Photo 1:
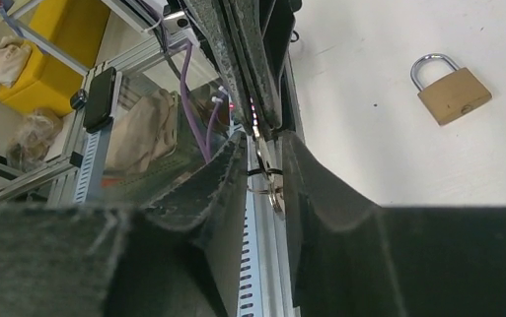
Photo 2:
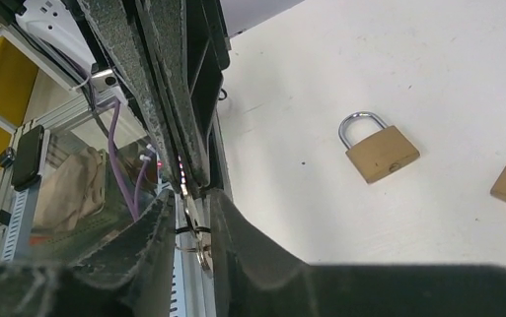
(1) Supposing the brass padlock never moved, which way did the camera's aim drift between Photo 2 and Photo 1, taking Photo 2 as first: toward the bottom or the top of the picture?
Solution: the bottom
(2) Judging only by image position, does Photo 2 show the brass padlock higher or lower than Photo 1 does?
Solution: lower
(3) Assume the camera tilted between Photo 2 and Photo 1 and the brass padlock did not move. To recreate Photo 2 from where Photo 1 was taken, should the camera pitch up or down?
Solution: up
